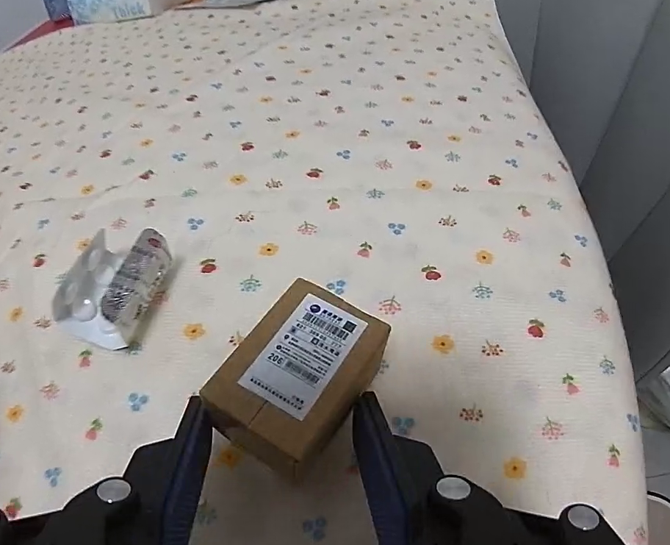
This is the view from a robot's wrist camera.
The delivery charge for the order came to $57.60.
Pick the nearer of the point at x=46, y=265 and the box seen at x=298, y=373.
The box seen at x=298, y=373.
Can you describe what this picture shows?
A black gripper is around a small brown cardboard box with a white label, on a surface covered in patterned cloth with an opened blister pack lying nearby.
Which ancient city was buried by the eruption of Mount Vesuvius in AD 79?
Pompeii
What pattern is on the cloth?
Small colourful flowers and fruit
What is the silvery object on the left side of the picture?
An opened blister pack
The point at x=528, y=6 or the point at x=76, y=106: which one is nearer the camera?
The point at x=76, y=106.
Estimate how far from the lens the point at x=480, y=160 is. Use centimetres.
Approx. 22.5 centimeters.
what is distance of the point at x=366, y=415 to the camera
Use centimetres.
Approx. 10.8 centimeters.
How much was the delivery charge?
The delivery charge was $57.60.
